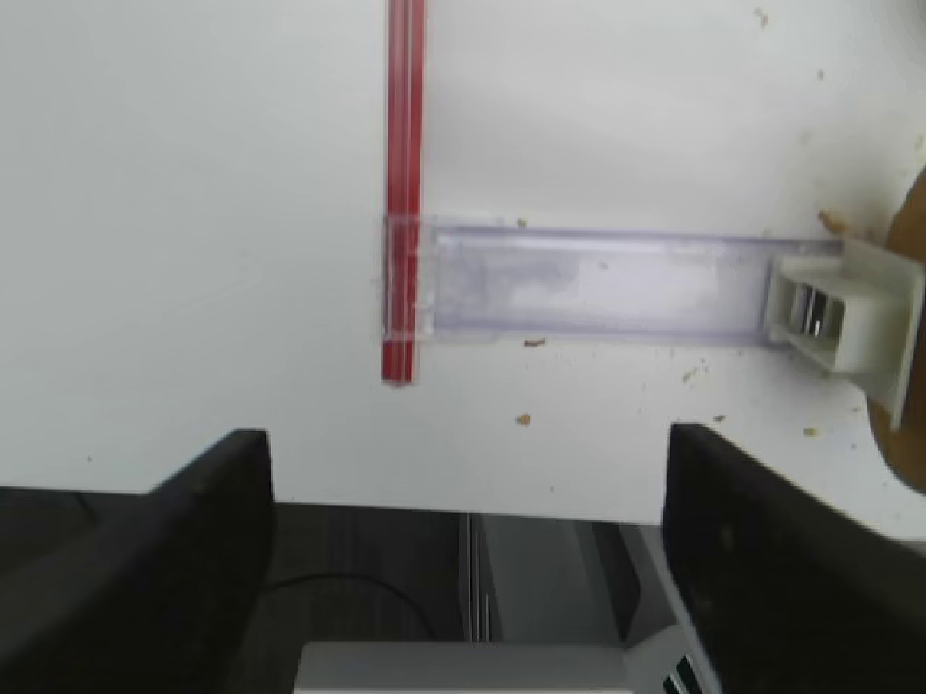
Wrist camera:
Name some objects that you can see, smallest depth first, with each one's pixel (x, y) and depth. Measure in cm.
1. white plastic part: [857, 314], 18.1 cm
2. red strip: [415, 101], 21.0 cm
3. clear plastic box: [475, 281], 22.5 cm

